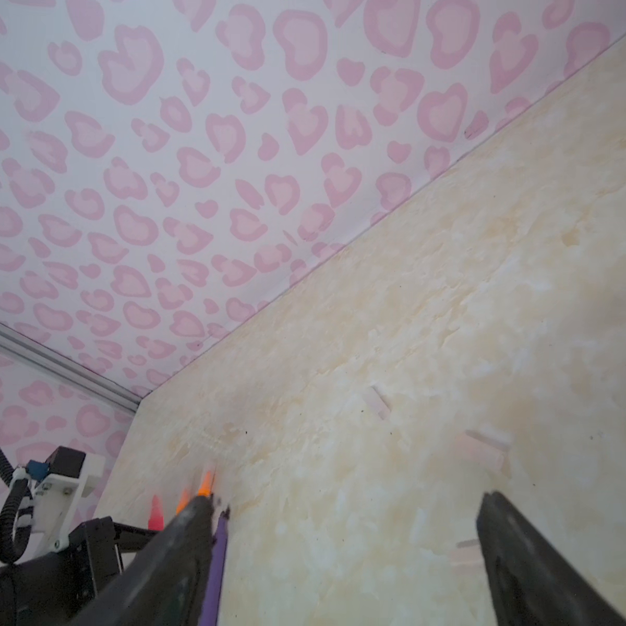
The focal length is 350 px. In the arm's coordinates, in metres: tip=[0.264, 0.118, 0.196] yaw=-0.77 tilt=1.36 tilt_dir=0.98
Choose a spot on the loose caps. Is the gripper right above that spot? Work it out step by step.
Loose caps: at (485, 453)
Where the gripper would land: (557, 617)
Gap right in the image ≈ -0.011 m
Gap up in the image ≈ 0.094 m
Image right, in the arm's axes = (cos(yaw), sin(yaw)) = (cos(-0.77), sin(-0.77)) = (0.718, -0.696)
Image up, in the arm's axes = (-sin(yaw), cos(yaw)) = (0.696, 0.718)
Move = gap right × image right + gap up × image up = -0.011 × (0.718, -0.696) + 0.094 × (0.696, 0.718) = (0.058, 0.075) m
New position = tip + move = (0.264, 0.118) + (0.058, 0.075) = (0.322, 0.193) m
Length of the move = √(0.058² + 0.075²) = 0.095 m
Lined up (within 0.02 m)? 0.095 ≥ 0.02, so no
